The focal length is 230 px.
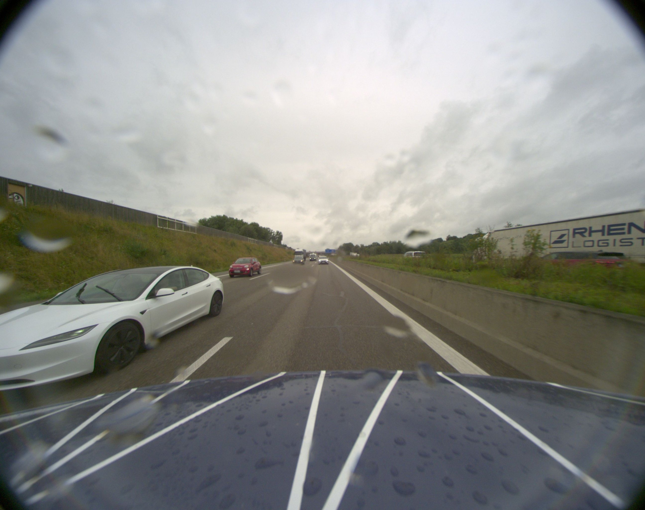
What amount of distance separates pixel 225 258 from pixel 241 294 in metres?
31.8

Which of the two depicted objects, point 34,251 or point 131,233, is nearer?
point 34,251

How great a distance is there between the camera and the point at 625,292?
11.8ft

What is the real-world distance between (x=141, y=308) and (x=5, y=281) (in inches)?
610

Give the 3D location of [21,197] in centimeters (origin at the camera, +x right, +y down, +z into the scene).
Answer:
(-2398, -476, 1793)

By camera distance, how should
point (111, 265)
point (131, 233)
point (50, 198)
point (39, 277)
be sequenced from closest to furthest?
point (39, 277), point (111, 265), point (50, 198), point (131, 233)

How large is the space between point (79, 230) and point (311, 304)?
24.9 m

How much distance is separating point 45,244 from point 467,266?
25642mm

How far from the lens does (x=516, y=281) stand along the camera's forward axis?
515 centimetres

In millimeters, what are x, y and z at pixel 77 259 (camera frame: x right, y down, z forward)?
(-17569, 128, 16134)

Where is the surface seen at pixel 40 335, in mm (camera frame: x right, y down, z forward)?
(-3804, 1038, 3042)

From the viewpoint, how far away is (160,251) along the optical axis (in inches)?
1008

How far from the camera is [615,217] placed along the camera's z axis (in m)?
13.0

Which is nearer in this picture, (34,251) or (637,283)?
(637,283)

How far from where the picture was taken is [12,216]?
1638cm

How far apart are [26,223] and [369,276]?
2277 centimetres

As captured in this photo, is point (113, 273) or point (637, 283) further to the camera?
point (113, 273)

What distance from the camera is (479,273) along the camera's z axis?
6.94 m

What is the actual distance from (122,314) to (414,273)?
7.84 meters

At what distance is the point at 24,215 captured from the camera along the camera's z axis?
1699 centimetres

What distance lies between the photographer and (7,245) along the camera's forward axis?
13867mm

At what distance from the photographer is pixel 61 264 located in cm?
1521

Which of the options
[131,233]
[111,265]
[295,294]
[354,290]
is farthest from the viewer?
[131,233]
